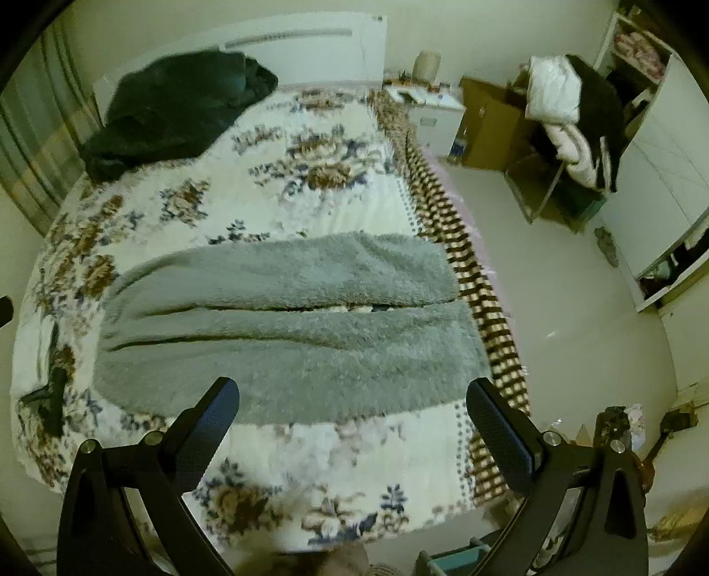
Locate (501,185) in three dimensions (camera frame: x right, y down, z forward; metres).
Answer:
(1.064, -0.825, 1.618)

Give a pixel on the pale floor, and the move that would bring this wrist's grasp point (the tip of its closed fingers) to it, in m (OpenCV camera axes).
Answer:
(553,319), offset (1.100, 0.067, 1.068)

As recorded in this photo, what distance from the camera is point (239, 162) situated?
0.780 m

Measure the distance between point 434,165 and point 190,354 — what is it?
0.910m

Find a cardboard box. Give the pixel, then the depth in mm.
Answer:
(487, 124), 1270 mm

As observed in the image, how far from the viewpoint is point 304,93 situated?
1.071m

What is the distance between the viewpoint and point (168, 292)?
0.534m

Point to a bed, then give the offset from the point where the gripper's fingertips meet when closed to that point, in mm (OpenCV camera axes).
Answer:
[309,465], offset (-81, 271, 312)

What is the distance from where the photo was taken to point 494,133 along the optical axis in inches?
52.23

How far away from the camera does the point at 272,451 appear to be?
0.441 meters

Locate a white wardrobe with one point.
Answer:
(655,177)

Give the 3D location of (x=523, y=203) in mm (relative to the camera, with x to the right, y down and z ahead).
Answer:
(1170, -668, 1523)

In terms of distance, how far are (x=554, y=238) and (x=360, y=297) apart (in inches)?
67.12

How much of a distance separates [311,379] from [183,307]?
32.2 centimetres

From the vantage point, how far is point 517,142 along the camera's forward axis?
137.5 cm

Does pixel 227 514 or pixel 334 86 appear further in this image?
pixel 334 86

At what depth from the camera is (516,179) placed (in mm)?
1631

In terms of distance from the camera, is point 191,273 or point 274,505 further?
point 191,273

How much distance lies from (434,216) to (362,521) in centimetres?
75.2

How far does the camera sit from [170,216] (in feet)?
2.175

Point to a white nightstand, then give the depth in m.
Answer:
(434, 115), 1.247 m

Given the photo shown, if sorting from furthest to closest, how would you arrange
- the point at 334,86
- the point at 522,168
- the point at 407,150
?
1. the point at 522,168
2. the point at 334,86
3. the point at 407,150
